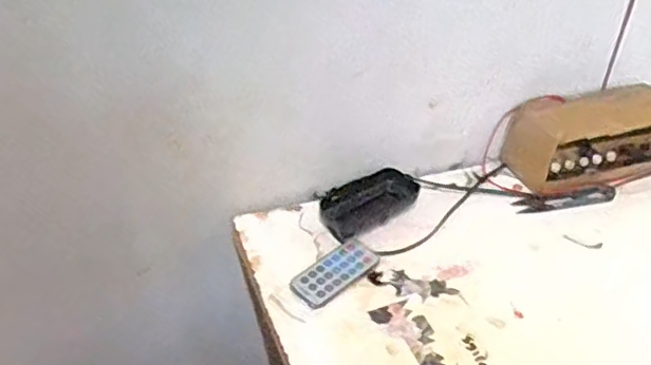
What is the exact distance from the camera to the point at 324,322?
22.16 inches

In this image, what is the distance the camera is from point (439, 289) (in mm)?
590

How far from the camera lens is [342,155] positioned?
0.691m

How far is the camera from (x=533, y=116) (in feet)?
2.272

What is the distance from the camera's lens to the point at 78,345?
0.726 metres

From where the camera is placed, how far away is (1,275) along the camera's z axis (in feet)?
2.071

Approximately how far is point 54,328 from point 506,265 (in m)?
0.478

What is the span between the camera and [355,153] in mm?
695

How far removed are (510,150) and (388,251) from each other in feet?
0.673

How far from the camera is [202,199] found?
65.8 cm

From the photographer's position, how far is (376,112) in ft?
2.203

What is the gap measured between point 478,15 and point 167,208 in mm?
365

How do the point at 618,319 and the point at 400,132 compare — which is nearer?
the point at 618,319

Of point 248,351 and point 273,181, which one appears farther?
point 248,351

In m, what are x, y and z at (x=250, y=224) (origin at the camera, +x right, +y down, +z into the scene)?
(-0.073, 0.041, 0.634)

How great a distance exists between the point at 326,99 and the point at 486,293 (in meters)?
0.239

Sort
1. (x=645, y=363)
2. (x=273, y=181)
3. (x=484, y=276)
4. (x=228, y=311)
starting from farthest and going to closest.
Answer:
1. (x=228, y=311)
2. (x=273, y=181)
3. (x=484, y=276)
4. (x=645, y=363)

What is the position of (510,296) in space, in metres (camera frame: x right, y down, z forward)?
(0.167, 0.103, 0.583)

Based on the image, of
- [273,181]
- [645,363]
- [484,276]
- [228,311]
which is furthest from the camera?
[228,311]

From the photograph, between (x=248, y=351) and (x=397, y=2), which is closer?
(x=397, y=2)

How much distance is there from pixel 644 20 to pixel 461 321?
40.9cm

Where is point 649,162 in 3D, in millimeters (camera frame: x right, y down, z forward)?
(363, -22, 727)

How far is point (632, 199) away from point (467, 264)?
21.5 centimetres
